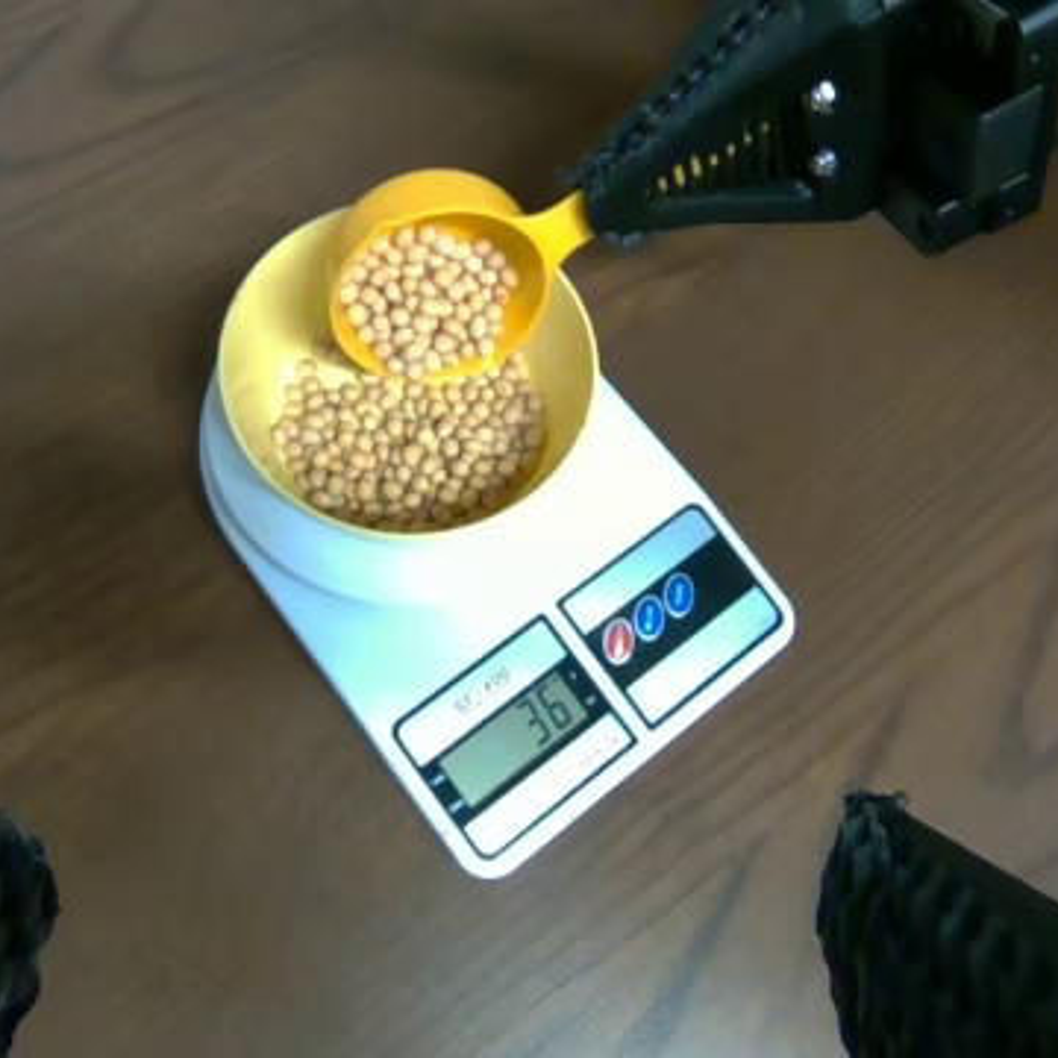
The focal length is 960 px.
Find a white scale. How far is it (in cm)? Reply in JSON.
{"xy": [524, 662], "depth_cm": 33.5}
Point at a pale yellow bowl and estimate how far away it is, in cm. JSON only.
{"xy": [274, 336], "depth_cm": 32.2}
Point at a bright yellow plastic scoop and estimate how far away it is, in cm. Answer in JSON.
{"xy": [439, 195], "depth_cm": 26.0}
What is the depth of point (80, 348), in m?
0.39
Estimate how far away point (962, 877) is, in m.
0.08
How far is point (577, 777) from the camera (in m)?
0.33
